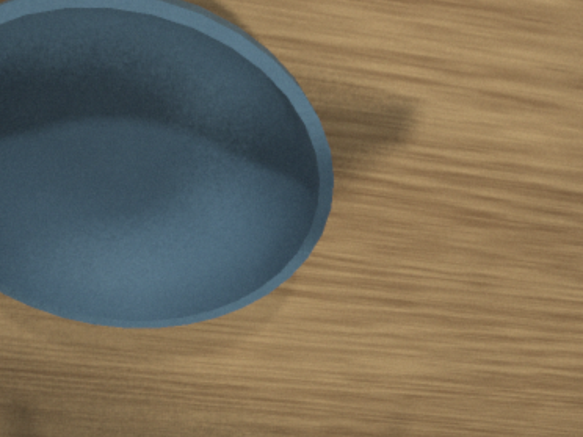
With the gripper as reference, the bowl near <113, 157> sits to the left.
Looking down the gripper's axis, the fingertips are behind the bowl near <113, 157> by 2 inches.
Along the tool axis, the point at <238, 138> sits beyond the tool tip by 2 inches.
